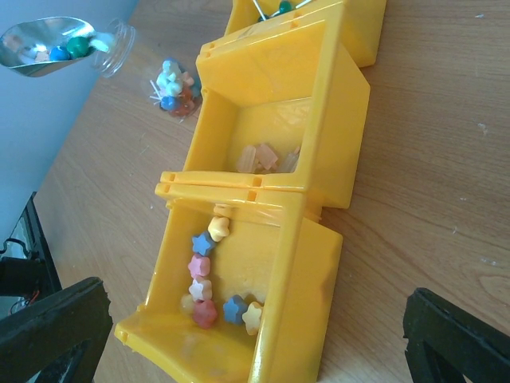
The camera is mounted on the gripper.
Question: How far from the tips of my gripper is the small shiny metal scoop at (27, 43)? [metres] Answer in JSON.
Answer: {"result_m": 0.396}

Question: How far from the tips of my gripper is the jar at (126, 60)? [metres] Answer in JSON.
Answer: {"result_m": 0.325}

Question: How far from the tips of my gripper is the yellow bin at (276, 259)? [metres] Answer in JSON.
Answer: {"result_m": 0.067}

